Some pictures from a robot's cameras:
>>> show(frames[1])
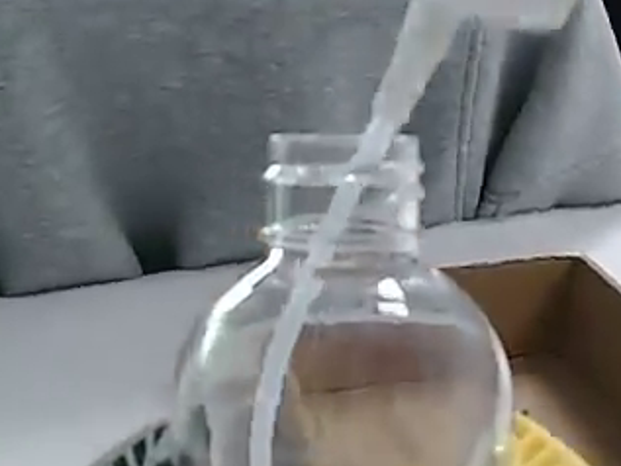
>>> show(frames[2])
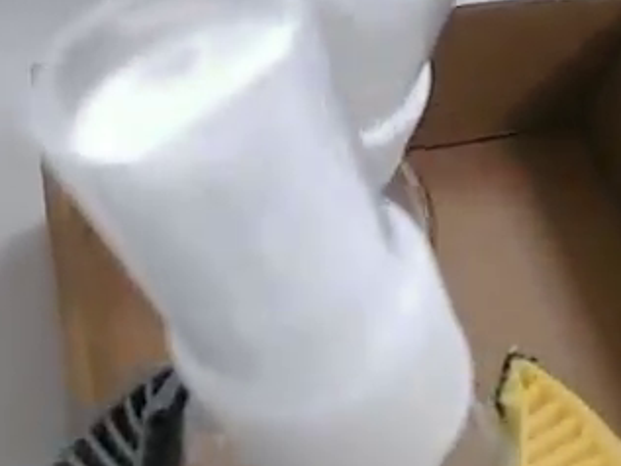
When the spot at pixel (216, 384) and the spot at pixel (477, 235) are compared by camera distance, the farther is the spot at pixel (477, 235).
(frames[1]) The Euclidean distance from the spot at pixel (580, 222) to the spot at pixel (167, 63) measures 26.7 centimetres.
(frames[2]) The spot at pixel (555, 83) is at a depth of 24.8 centimetres.
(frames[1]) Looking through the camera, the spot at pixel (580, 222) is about 53.5 centimetres away.
